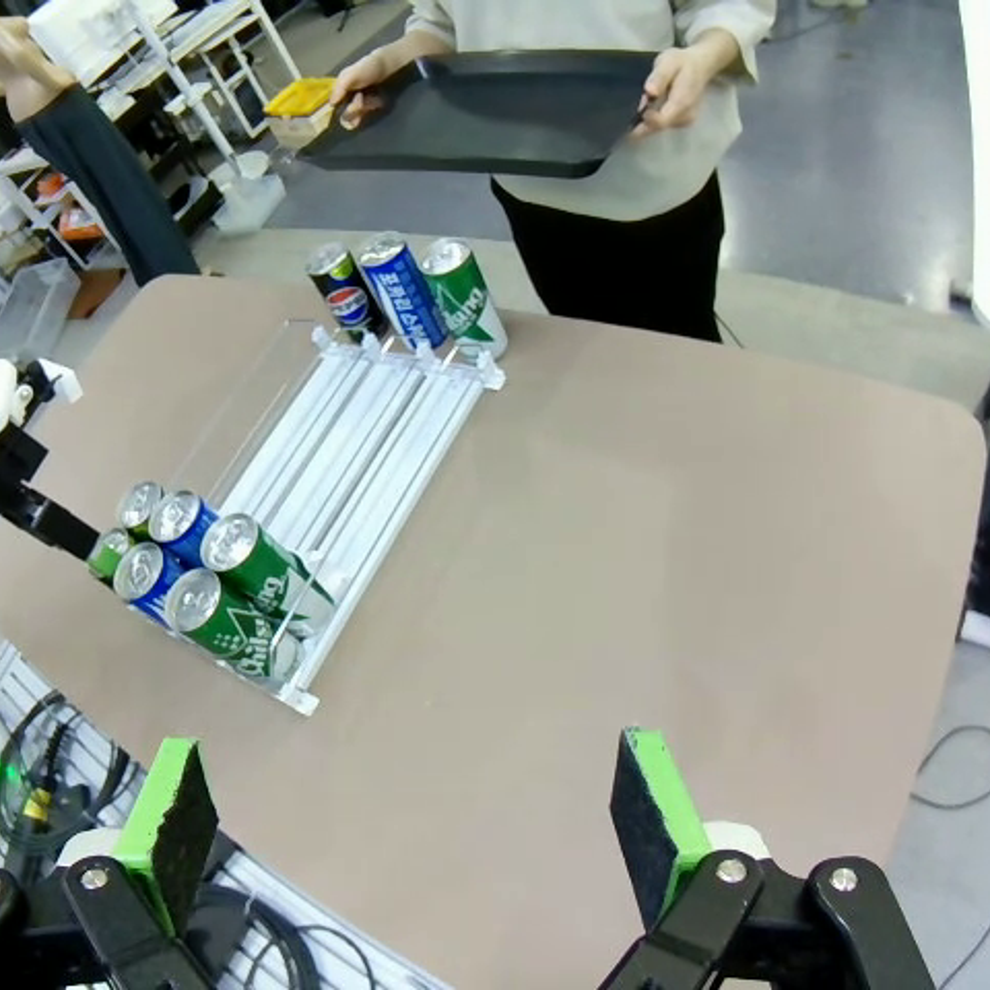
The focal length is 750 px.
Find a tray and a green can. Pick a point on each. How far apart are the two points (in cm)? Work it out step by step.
Tray: at (543, 114), depth: about 65.5 cm
Green can: at (452, 273), depth: about 66.7 cm
Offset across the image: about 19.0 cm
Depth offset = 66.7 - 65.5 = 1.2 cm
Straight-line distance = sqrt(offset across the image^2 + depth offset^2) = sqrt(19.0^2 + 1.2^2) = 19.0 cm
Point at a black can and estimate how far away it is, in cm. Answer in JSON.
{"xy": [333, 269], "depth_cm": 76.2}
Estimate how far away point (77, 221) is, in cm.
300.7
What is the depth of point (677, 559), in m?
0.58
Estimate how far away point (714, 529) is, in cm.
57.7
